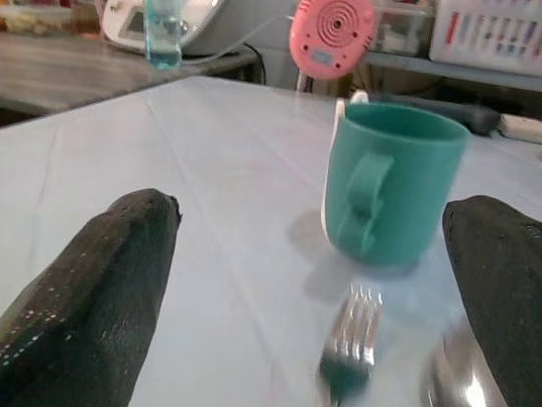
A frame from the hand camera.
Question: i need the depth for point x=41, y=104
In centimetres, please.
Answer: 52.2

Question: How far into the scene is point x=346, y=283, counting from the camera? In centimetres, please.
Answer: 24.3

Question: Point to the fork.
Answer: x=346, y=348

